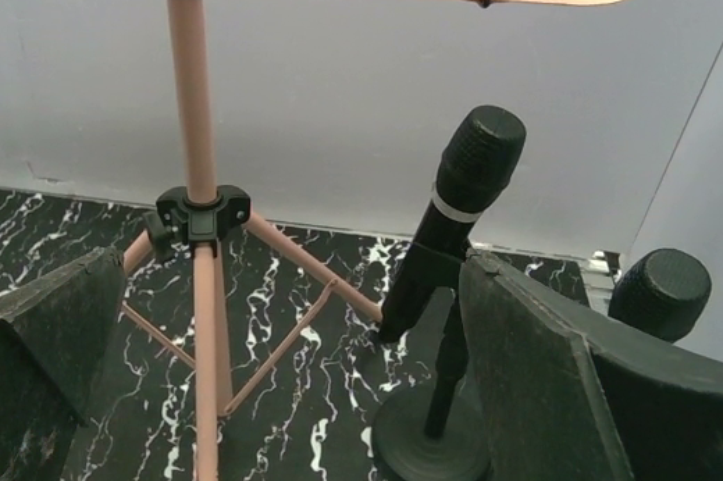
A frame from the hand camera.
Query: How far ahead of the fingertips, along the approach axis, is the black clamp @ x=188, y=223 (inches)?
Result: About 5.9 in, forward only.
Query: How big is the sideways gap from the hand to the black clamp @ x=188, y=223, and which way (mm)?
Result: Roughly 73 mm to the left for the black clamp @ x=188, y=223.
